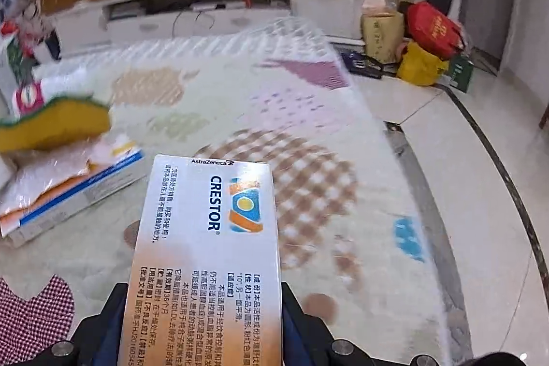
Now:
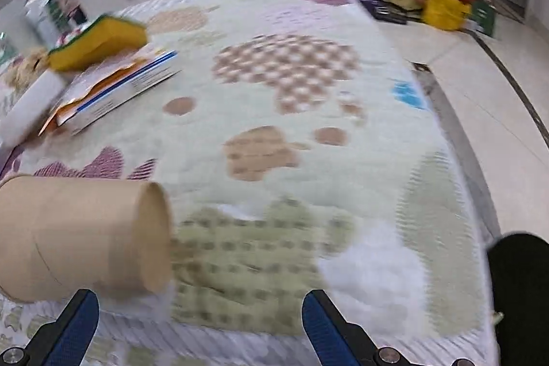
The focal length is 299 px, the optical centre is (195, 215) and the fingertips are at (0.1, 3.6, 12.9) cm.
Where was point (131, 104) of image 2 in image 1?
[85, 217]
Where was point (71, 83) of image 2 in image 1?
[18, 175]
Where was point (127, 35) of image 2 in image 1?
[85, 124]
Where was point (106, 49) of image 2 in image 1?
[59, 138]
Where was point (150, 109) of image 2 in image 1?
[106, 232]
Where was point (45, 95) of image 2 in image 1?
out of view
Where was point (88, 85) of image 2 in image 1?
[35, 190]
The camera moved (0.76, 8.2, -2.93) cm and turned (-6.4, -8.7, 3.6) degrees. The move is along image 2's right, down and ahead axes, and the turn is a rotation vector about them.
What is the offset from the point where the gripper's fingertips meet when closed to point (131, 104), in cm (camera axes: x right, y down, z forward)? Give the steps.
Match in image 1: (85, 217)
Lens distortion: too large to triangulate
Depth ≈ 25.8 cm
Right of the camera ≈ -6.0 cm
Down from the camera ≈ -10.3 cm
From the fingertips = (right, down, depth) - fingertips = (-6.0, -10.3, 25.8) - (0.1, 3.6, 12.9) = (-6.1, -13.9, 12.9) cm
Between the fingers? no
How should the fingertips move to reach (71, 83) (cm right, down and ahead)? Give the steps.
Match in image 1: (18, 175)
Lens distortion: too large to triangulate
Depth ≈ 26.1 cm
Right of the camera ≈ -12.5 cm
Down from the camera ≈ -13.3 cm
From the fingertips = (right, down, depth) - fingertips = (-12.5, -13.3, 26.1) - (0.1, 3.6, 12.9) = (-12.6, -16.9, 13.2) cm
Between the fingers? no
